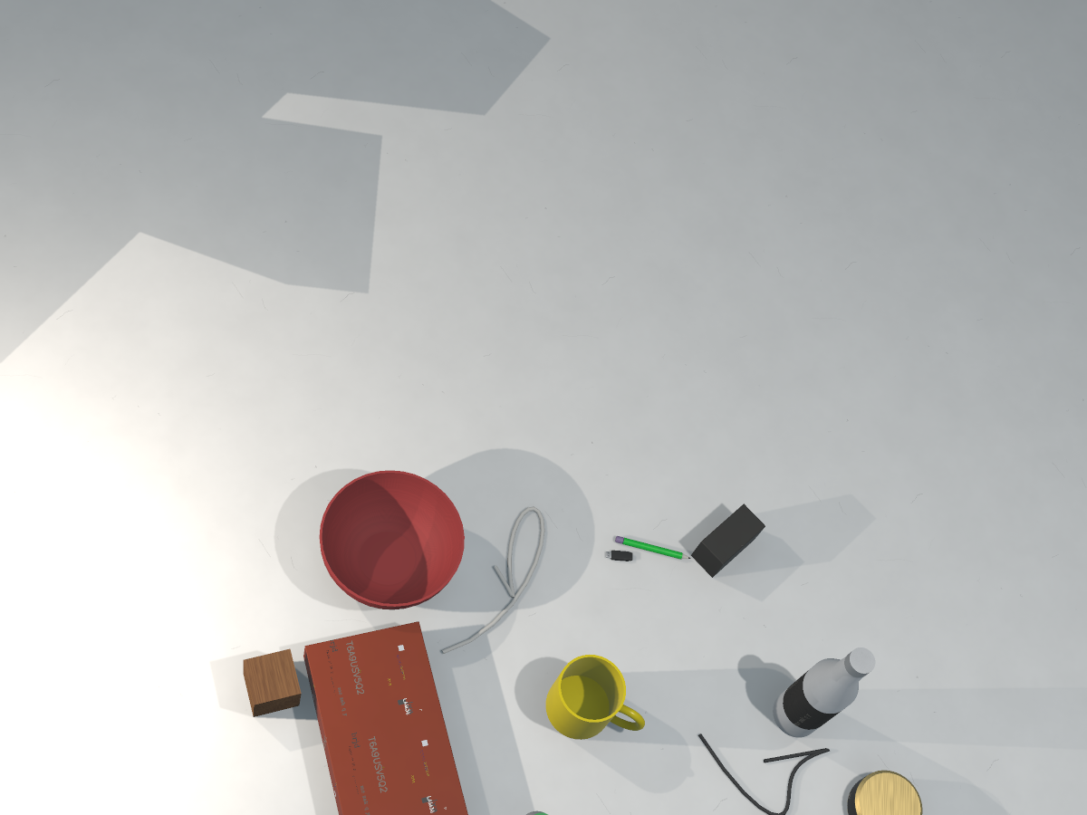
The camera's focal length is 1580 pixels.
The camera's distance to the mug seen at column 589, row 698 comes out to 1.91 m.
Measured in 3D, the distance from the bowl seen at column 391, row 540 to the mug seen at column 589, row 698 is 0.31 m.
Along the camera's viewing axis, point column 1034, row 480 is 2.16 m out.
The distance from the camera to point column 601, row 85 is 2.32 m.
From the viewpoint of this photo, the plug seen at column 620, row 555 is 2.00 m away.
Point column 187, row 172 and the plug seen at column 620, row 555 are 0.78 m apart.
